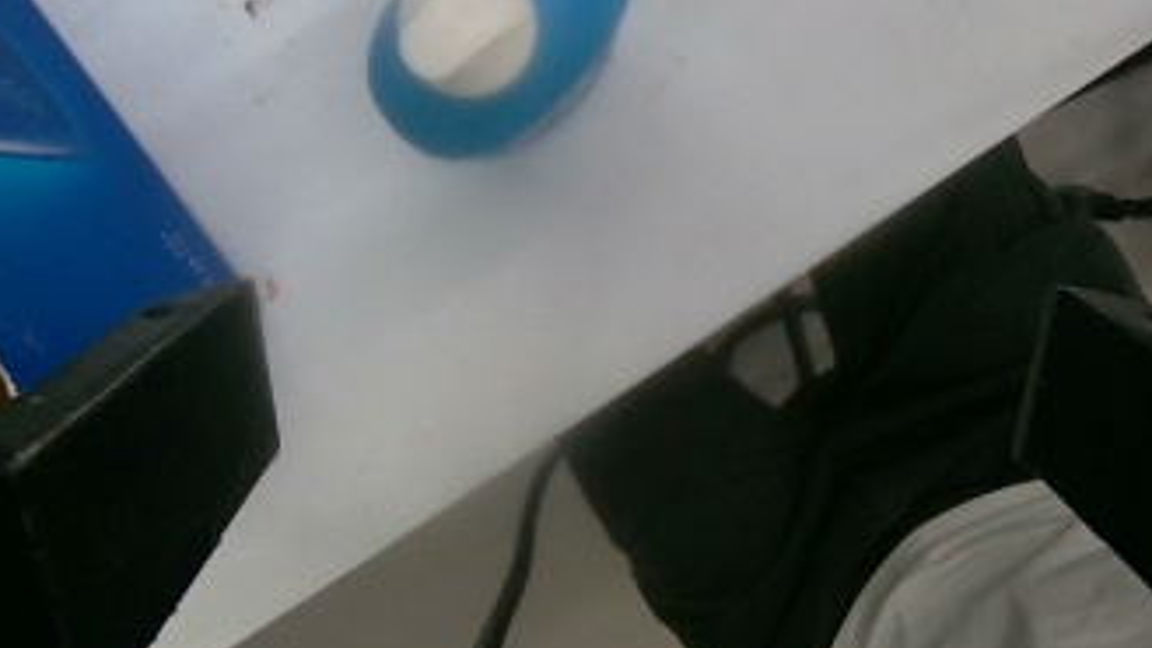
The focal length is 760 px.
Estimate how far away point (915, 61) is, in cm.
36.0
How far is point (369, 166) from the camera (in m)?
0.369
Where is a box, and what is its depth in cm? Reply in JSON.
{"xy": [12, 229], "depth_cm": 25.6}
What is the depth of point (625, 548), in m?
0.581
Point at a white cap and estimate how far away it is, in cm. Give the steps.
Location: (467, 8)
Endpoints: (400, 26), (537, 26)
Size in the image = 537 - 400 = 137 px
True size ≈ 3.3 cm
Distance from the camera = focal length · true size / size in the image = 760 · 3.3 / 137 = 18.3 cm
